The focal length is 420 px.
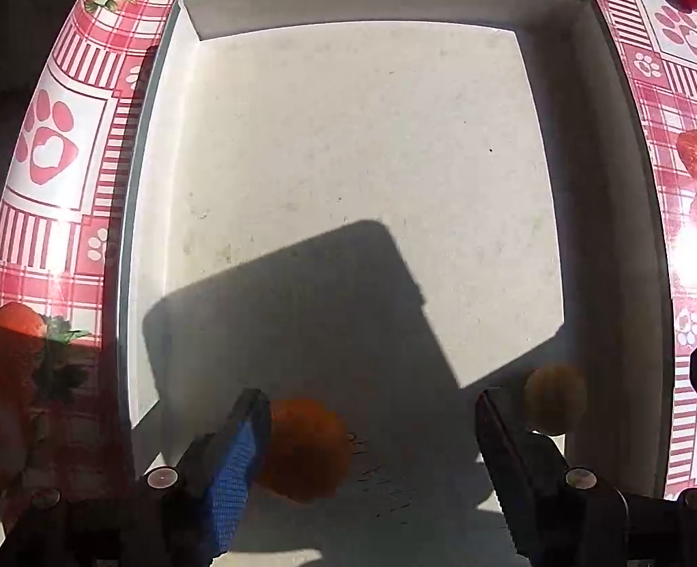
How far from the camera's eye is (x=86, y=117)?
179 mm

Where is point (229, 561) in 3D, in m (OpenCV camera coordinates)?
(-0.057, 0.129, 0.160)

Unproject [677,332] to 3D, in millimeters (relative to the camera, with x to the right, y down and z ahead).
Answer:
(161, 24, 160)

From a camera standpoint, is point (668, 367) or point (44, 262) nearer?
point (668, 367)

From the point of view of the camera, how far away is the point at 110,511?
0.065 meters

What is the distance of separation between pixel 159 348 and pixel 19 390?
78 millimetres

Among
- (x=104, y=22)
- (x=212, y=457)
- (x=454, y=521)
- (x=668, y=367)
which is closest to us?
(x=212, y=457)

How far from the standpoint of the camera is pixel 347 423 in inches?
6.51

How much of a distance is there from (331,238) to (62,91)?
164mm

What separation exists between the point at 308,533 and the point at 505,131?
0.202m

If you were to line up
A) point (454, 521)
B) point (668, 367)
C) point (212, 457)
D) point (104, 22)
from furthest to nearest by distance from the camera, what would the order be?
point (104, 22)
point (454, 521)
point (668, 367)
point (212, 457)

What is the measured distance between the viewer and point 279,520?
16.2cm

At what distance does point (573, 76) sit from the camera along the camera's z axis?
17.9 centimetres

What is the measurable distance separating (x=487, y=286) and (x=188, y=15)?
7.92 inches

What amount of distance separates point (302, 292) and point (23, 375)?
14.2 cm

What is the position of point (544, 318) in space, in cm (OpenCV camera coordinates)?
(8.3, 1.5, 16.4)

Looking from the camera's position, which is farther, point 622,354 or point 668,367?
point 622,354

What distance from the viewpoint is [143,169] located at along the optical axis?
0.519 ft

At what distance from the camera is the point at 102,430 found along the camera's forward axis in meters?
0.171

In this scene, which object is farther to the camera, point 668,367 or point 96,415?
point 96,415

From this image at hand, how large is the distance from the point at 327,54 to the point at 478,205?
10.8 centimetres

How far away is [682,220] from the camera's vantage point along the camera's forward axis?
0.546 feet

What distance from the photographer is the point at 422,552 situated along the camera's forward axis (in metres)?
0.155
